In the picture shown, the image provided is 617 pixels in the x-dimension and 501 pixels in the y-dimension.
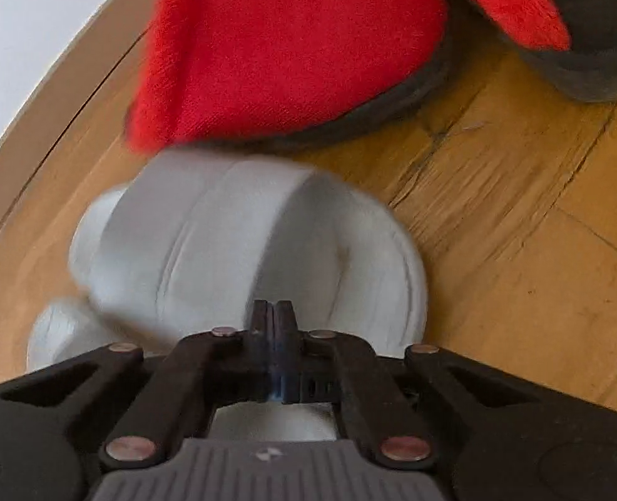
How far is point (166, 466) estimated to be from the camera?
0.06m

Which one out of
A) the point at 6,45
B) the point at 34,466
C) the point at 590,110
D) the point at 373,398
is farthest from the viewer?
the point at 6,45

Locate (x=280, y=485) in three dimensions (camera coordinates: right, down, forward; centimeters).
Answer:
(-0.3, 3.1, 5.6)

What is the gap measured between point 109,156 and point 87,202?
0.04m

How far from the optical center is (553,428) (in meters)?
0.07

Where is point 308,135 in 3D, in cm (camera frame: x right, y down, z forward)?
(0.1, -6.0, 24.0)

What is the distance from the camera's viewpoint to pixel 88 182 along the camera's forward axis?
0.32 metres

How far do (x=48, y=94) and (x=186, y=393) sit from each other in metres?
0.40

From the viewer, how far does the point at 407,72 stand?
0.22 meters

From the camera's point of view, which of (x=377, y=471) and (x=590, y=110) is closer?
(x=377, y=471)

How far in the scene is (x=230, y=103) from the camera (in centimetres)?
23.2

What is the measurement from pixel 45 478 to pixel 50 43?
428 millimetres

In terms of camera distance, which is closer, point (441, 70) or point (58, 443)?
point (58, 443)

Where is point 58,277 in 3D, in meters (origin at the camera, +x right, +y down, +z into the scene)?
(-0.172, 0.020, 0.292)

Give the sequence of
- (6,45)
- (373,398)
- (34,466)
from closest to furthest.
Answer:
(34,466)
(373,398)
(6,45)

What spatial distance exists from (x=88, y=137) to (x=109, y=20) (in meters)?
0.12

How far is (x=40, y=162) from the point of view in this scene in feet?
1.29

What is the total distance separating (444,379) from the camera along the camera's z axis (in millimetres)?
83

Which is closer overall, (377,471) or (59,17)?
(377,471)

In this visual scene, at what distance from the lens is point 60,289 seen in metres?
0.28

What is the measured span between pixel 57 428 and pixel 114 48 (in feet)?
1.34

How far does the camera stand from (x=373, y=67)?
8.65 inches
